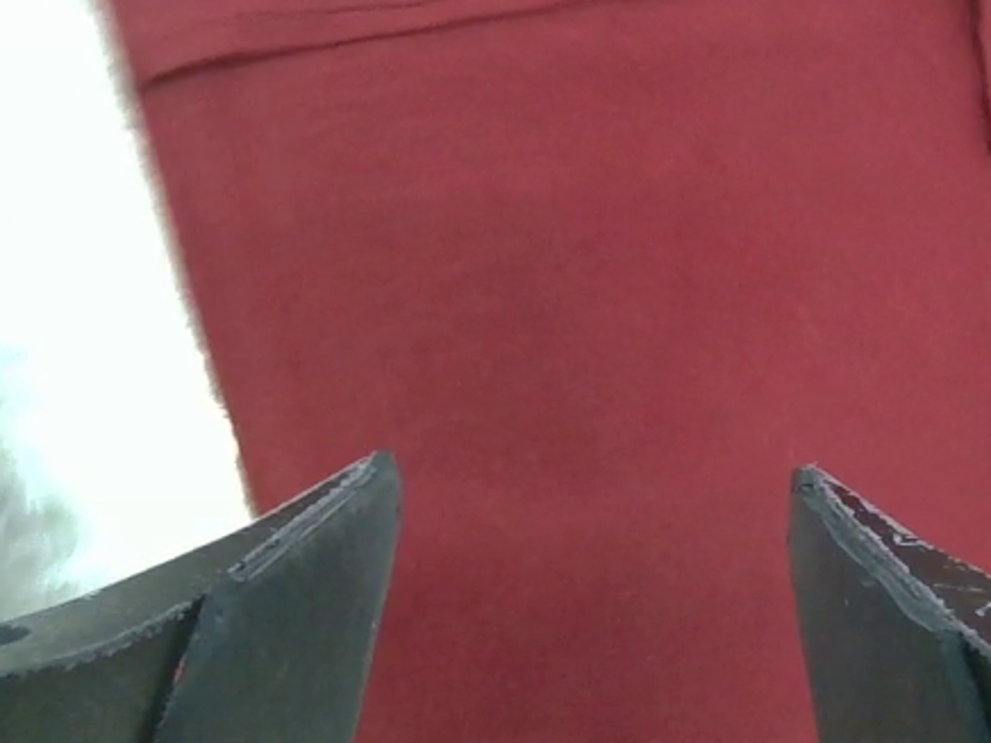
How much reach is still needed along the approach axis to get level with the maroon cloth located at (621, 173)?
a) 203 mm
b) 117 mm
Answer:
a)
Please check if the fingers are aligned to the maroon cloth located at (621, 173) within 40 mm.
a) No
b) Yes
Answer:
a)
